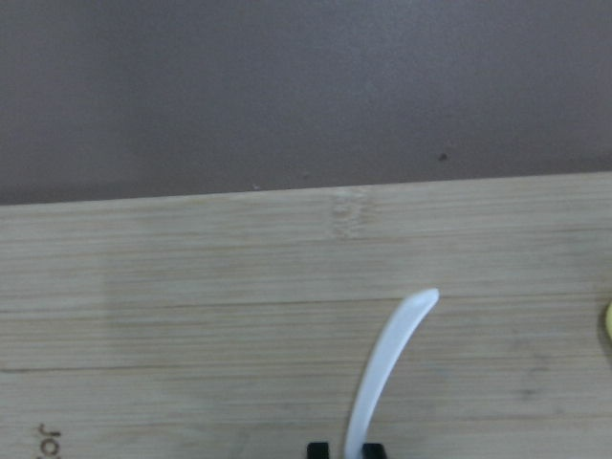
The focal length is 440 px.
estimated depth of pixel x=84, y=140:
185 millimetres
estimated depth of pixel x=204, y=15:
181 millimetres
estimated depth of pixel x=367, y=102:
180 millimetres
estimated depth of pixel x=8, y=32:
180 millimetres
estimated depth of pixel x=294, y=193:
167 millimetres
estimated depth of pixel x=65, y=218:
172 millimetres
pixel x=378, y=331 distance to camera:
165 millimetres
